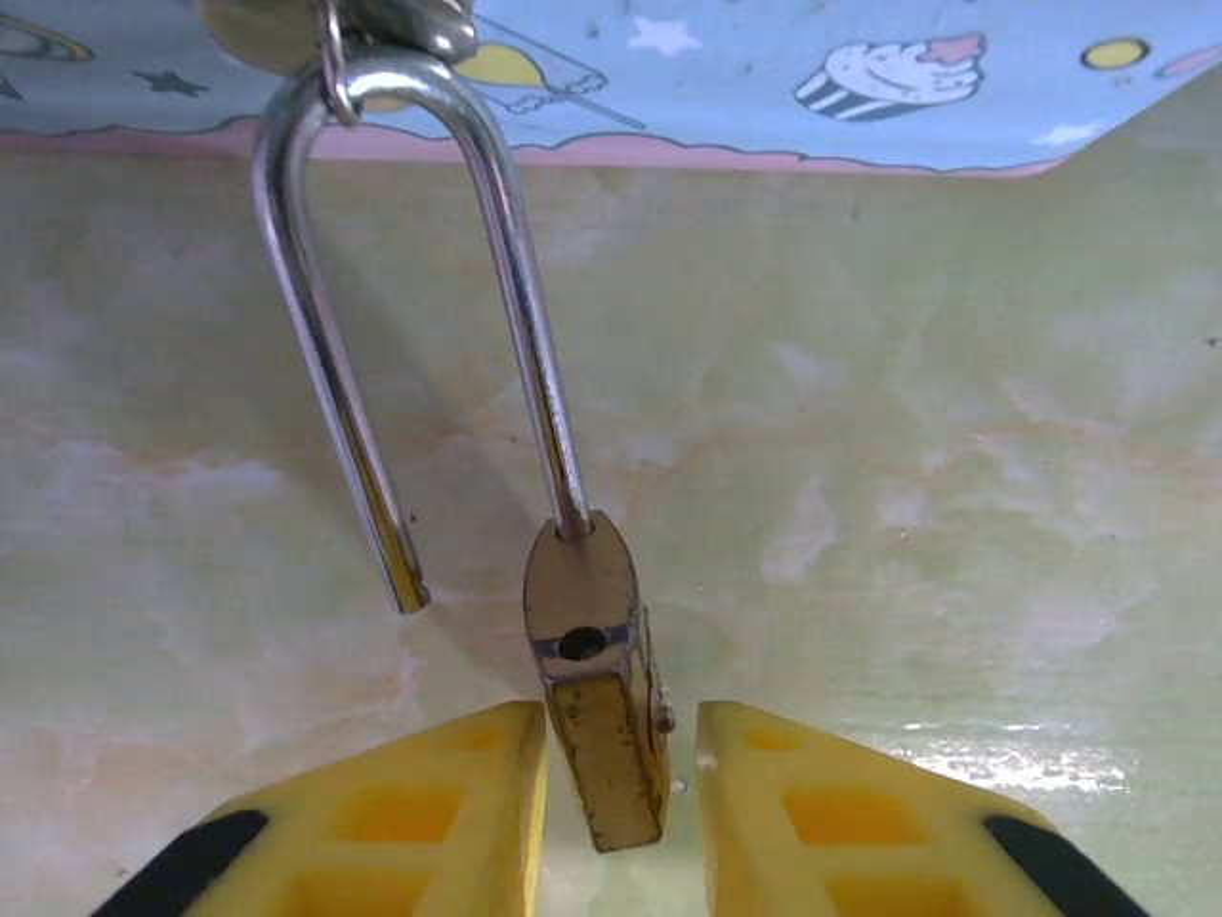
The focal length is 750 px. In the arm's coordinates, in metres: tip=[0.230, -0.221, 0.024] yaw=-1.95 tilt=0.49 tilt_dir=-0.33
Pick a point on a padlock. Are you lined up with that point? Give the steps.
Padlock: pixel (608, 717)
Going straight down, the gripper lands at: (619, 692)
Offset right in the picture ~ -0.001 m
Offset up in the picture ~ 0.002 m
Picture right, in the arm's axes = (cos(yaw), sin(yaw)) = (cos(-1.95), sin(-1.95)) = (-0.370, -0.929)
Picture up, in the arm's axes = (-sin(yaw), cos(yaw)) = (0.929, -0.370)
Move = offset right * picture right + offset up * picture up = -0.001 * (-0.370, -0.929) + 0.002 * (0.929, -0.370) = (0.002, 0.000) m
Goal = tip + move = (0.230, -0.221) + (0.002, 0.000) = (0.232, -0.221) m
Length of the move = sqrt(0.002**2 + 0.000**2) = 0.002 m
Lined up (within 0.02 m)? 0.002 < 0.02, so yes
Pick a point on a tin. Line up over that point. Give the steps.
Tin: pixel (802, 65)
Going straight down, the gripper lands at: (619, 692)
Offset right in the picture ~ 0.018 m
Offset up in the picture ~ 0.068 m
Picture right, in the arm's axes = (cos(yaw), sin(yaw)) = (cos(-1.95), sin(-1.95)) = (-0.370, -0.929)
Picture up, in the arm's axes = (-sin(yaw), cos(yaw)) = (0.929, -0.370)
Move = offset right * picture right + offset up * picture up = 0.018 * (-0.370, -0.929) + 0.068 * (0.929, -0.370) = (0.057, -0.042) m
Goal = tip + move = (0.230, -0.221) + (0.057, -0.042) = (0.287, -0.263) m
Length of the move = sqrt(0.057**2 + (-0.042)**2) = 0.071 m
Lined up before moving (within 0.02 m)? 0.071 >= 0.02, so no
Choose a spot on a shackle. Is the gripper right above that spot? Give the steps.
Shackle: pixel (363, 306)
Going straight down, the gripper lands at: (619, 692)
Offset right in the picture ~ -0.037 m
Offset up in the picture ~ 0.051 m
Picture right, in the arm's axes = (cos(yaw), sin(yaw)) = (cos(-1.95), sin(-1.95)) = (-0.370, -0.929)
Picture up, in the arm's axes = (-sin(yaw), cos(yaw)) = (0.929, -0.370)
Move = offset right * picture right + offset up * picture up = -0.037 * (-0.370, -0.929) + 0.051 * (0.929, -0.370) = (0.061, 0.016) m
Goal = tip + move = (0.230, -0.221) + (0.061, 0.016) = (0.291, -0.205) m
Length of the move = sqrt(0.061**2 + 0.016**2) = 0.063 m
Lined up (within 0.02 m)? 0.063 >= 0.02, so no
